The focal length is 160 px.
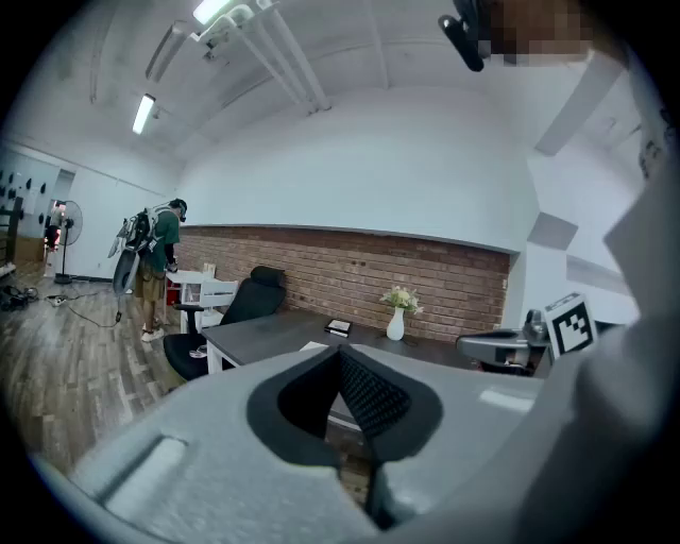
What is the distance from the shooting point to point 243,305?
1.191m

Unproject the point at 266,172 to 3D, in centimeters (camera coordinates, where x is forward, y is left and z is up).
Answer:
(142.9, 76.2, 99.6)

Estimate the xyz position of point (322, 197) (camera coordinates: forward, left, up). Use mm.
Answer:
(1172, 134, 554)

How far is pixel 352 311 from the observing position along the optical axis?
3.819 ft

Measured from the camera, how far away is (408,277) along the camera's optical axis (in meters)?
1.057

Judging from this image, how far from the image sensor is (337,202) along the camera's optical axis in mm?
1126

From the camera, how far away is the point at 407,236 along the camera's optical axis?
99.5 cm

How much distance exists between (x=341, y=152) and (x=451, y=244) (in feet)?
3.639

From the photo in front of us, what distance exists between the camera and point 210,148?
213.5 centimetres

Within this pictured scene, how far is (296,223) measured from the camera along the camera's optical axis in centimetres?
123.4

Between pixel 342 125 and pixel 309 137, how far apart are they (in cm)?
33.8

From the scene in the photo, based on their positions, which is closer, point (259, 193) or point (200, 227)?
point (259, 193)

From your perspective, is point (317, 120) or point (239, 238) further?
point (239, 238)

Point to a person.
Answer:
(159,265)

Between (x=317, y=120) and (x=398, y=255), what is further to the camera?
(x=317, y=120)

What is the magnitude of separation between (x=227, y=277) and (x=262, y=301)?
0.898 metres

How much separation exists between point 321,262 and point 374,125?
49.36 inches

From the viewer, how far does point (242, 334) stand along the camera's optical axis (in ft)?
2.088
